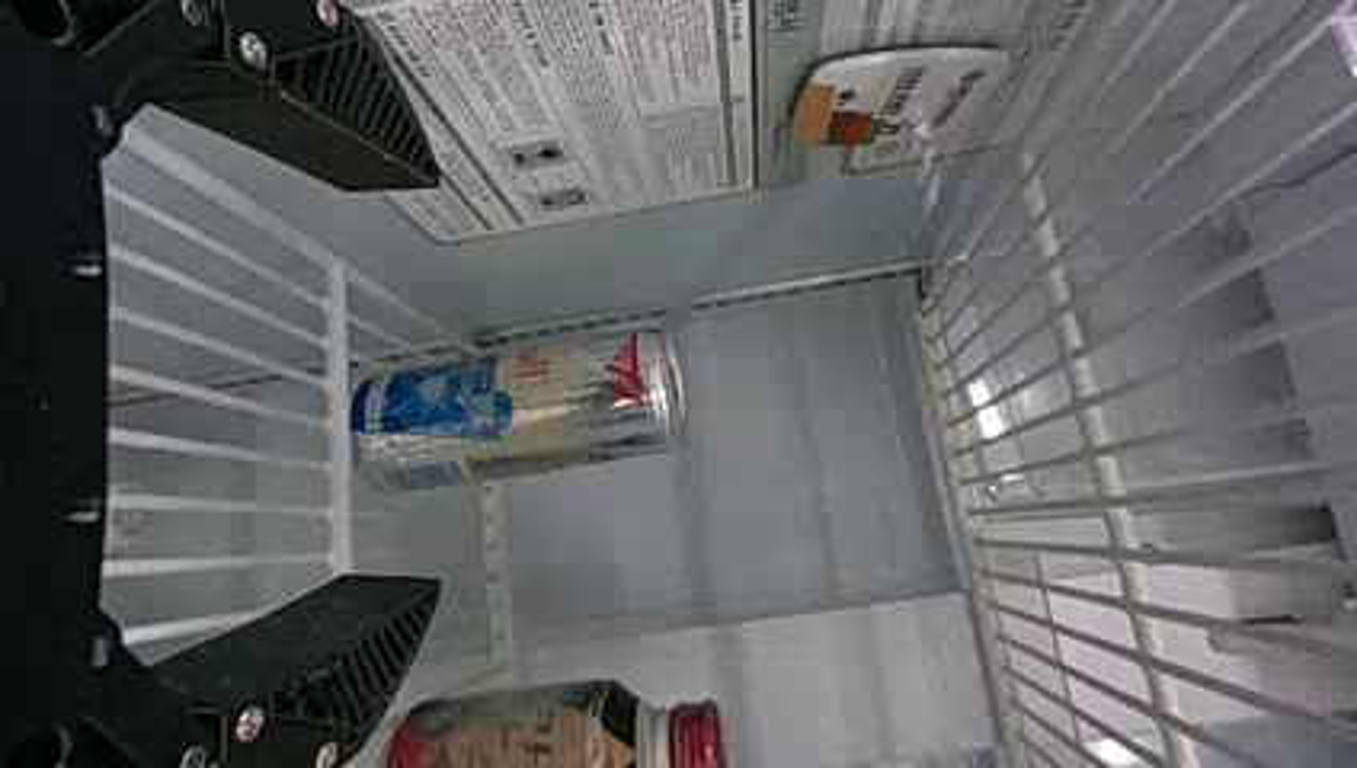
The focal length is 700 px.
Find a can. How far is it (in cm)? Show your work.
Location: (536, 408)
Endpoints: (357, 438), (679, 384)
Span in the image = sqrt((679 - 357)**2 + (438 - 384)**2) = 326 px
True span ~ 13.1 cm
Distance = focal length * true span / span in the image = 700 * 13.1 / 326 = 28.1 cm
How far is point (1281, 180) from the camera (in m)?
0.375
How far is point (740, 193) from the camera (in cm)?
30.1
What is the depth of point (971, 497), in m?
0.388
